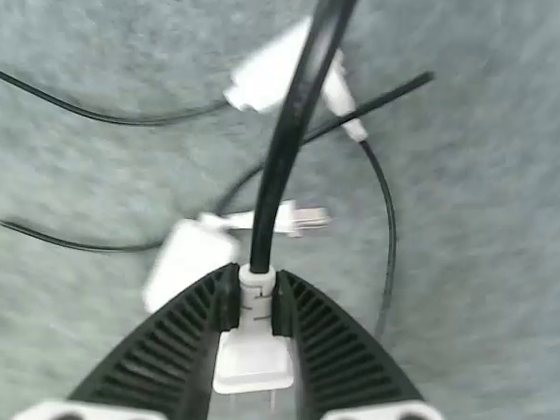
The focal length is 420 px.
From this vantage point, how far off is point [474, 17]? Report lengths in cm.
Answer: 23.3
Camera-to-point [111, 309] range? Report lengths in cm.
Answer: 24.1
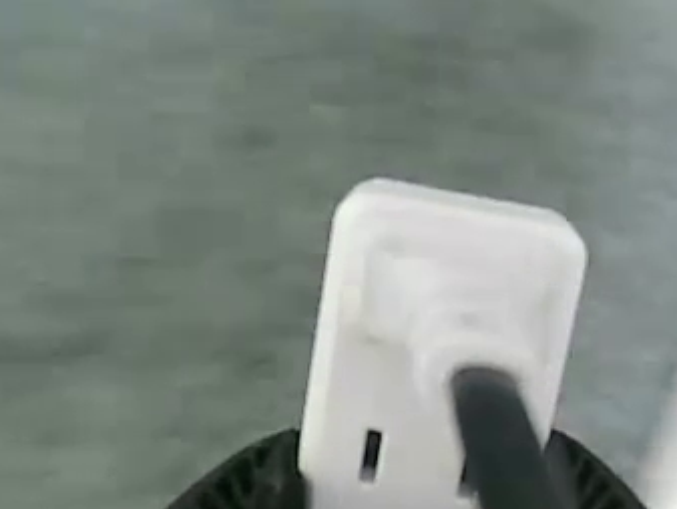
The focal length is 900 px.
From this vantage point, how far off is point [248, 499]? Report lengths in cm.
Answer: 11.0
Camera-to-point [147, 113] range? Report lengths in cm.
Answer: 19.9
